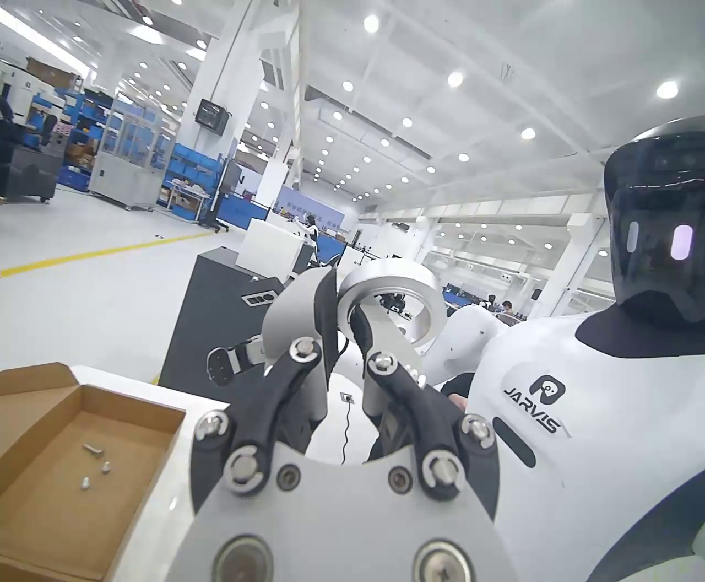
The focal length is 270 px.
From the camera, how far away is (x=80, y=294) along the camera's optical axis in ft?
6.620

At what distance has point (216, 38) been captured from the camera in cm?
472.2

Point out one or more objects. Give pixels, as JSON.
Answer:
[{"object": "large silver metal ring", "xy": [391, 308]}]

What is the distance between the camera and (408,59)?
4653 mm

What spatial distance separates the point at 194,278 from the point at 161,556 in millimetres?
1045

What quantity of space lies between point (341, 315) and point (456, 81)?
247.85 inches

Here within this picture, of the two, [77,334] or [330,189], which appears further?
[330,189]

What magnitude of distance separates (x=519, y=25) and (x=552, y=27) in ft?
1.402

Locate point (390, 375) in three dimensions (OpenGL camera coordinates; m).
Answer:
(0.015, -0.025, -0.083)

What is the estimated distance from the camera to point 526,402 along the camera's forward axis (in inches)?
11.52

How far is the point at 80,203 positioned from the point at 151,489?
5774 mm

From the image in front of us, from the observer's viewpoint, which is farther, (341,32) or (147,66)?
(147,66)

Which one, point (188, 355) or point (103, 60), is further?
point (103, 60)

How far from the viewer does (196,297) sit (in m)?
1.219

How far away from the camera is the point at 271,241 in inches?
51.52

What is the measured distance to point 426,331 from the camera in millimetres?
130

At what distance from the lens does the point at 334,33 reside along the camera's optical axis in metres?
4.740

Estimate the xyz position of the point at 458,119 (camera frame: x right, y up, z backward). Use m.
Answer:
(2.450, 3.764, -5.488)
